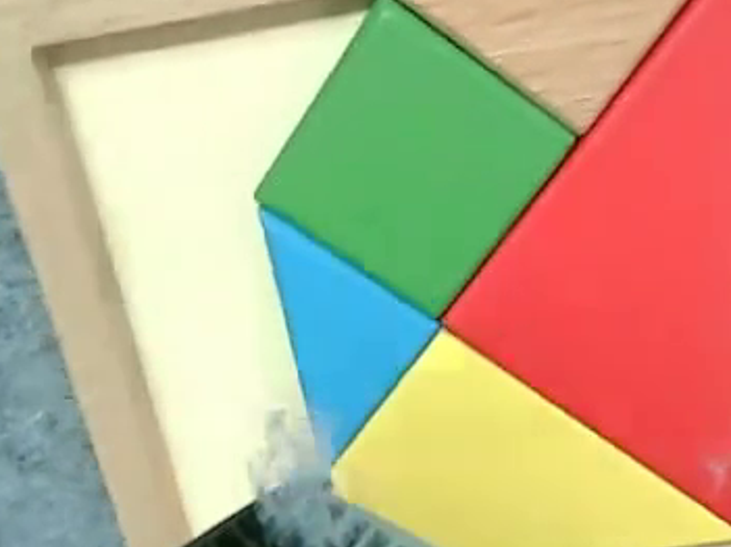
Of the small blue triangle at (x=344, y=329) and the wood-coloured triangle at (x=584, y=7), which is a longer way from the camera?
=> the small blue triangle
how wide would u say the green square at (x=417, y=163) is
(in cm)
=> about 3.4 cm
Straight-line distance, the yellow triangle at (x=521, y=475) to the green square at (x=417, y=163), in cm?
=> about 5.6 cm
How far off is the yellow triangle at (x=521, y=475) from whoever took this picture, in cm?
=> about 16.0 cm
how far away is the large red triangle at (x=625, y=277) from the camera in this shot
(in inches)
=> about 5.7 in
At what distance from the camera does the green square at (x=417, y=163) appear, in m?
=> about 0.139 m
